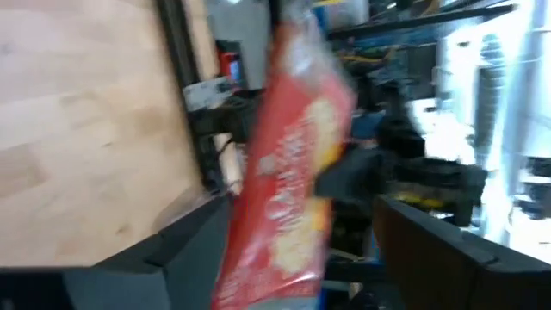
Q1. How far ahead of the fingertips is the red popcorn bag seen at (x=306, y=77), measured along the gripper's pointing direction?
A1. 8 cm.

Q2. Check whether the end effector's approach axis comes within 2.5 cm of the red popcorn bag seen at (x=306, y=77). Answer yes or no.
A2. No.

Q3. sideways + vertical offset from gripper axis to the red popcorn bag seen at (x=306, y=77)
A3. Right by 1 cm, up by 4 cm.

